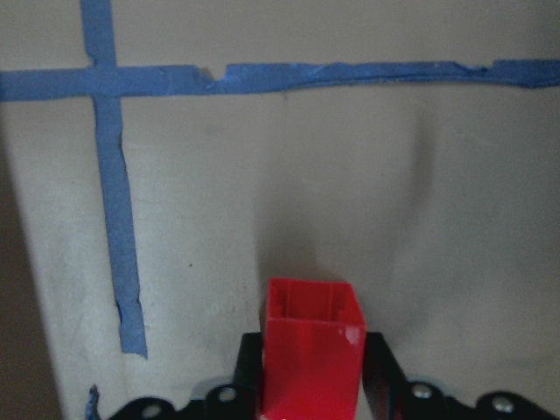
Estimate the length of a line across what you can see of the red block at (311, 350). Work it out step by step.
Real size ≈ 3.0 cm
Endpoints: (264, 348), (362, 353)
Apparent size = √((362 - 264)² + (353 - 348)²) = 98 px
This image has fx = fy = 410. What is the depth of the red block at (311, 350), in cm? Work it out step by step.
Distance from the camera = focal length × real size / apparent size = 410 × 3.0 / 98 = 12.6 cm
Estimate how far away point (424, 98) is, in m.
0.138
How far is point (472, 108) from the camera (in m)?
0.139
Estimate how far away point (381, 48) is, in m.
0.134
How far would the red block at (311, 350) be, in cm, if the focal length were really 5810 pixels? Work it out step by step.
Distance from the camera = focal length × real size / apparent size = 5810 × 3.0 / 98 = 177.9 cm
